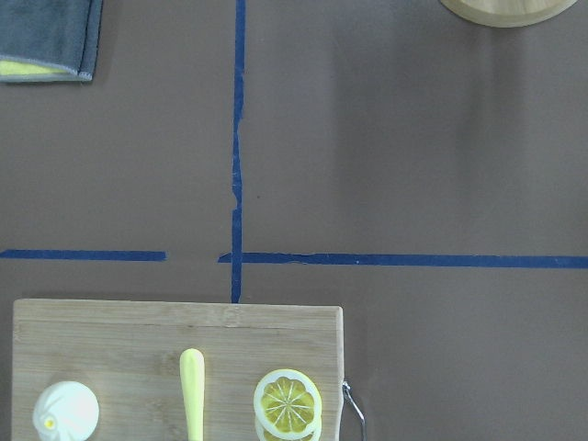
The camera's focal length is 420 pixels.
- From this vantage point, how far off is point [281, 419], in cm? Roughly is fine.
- 36 cm
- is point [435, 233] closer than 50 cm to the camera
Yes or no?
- yes
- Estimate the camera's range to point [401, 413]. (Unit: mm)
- 367 mm
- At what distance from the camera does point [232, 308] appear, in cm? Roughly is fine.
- 38 cm
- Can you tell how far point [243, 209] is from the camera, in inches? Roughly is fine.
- 16 in
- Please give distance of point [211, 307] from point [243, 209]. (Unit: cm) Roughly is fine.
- 10 cm
